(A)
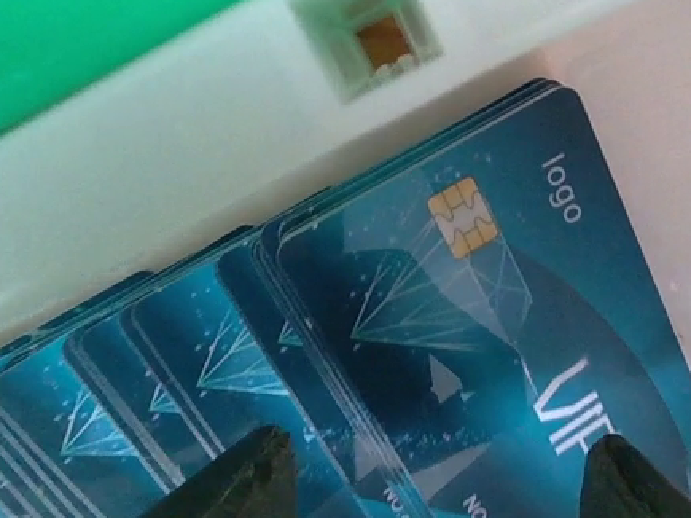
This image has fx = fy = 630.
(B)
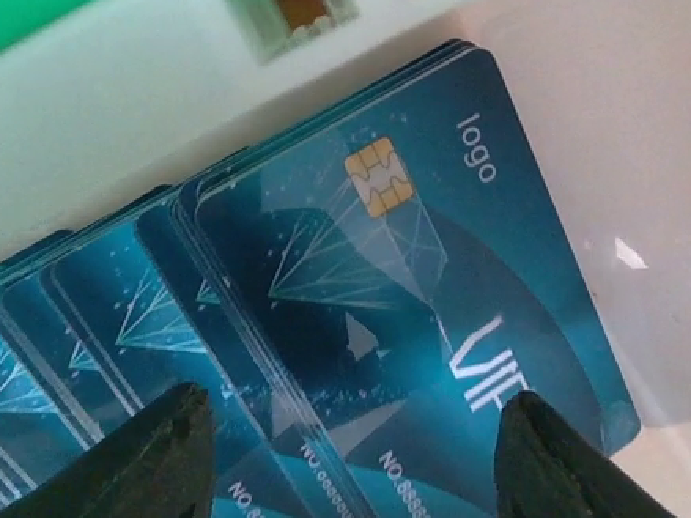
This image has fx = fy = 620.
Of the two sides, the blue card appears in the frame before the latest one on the right.
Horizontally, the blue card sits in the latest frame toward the right.
